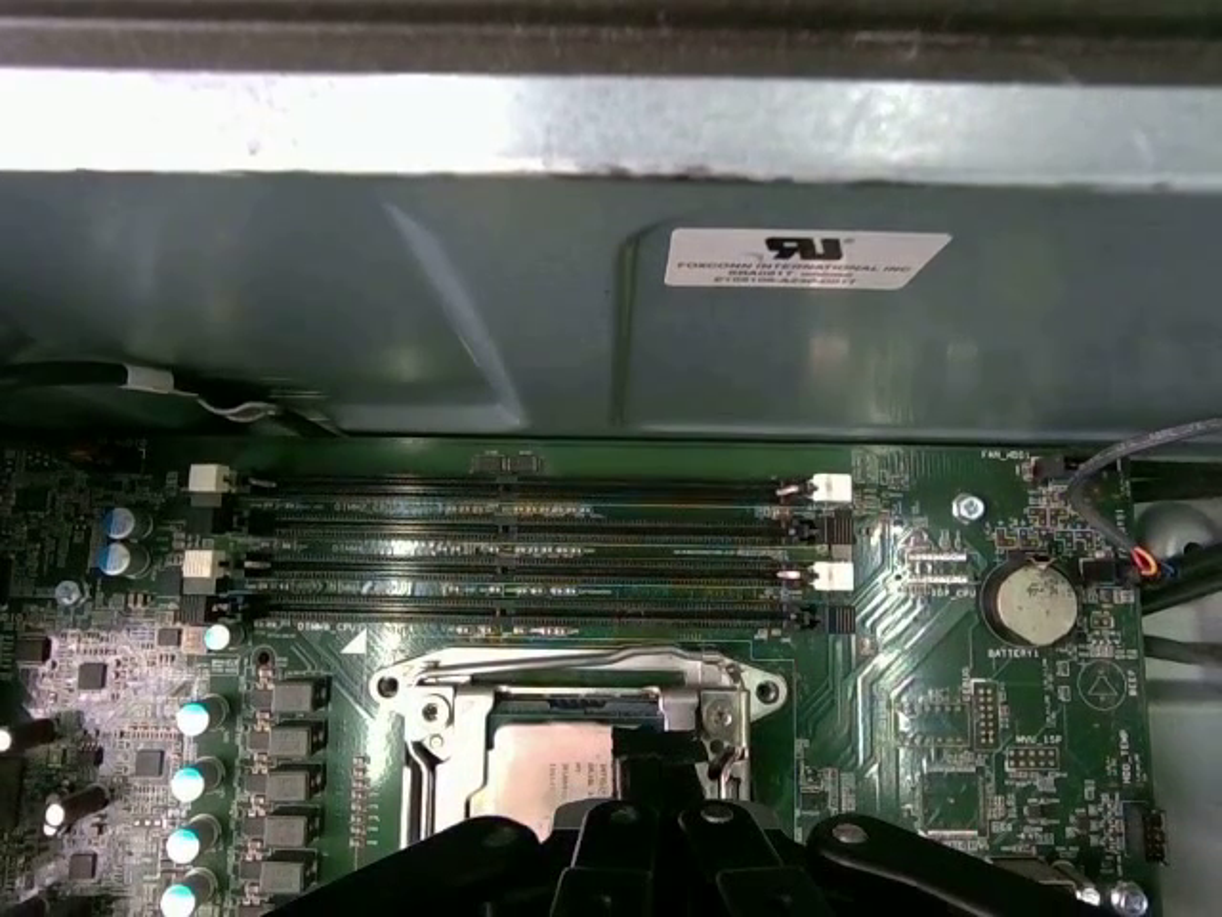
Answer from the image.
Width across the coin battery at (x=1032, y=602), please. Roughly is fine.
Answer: 0.02 m
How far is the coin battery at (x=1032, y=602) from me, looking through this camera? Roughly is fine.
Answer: 0.18 m
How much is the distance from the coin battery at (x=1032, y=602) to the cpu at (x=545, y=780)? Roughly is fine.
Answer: 0.13 m
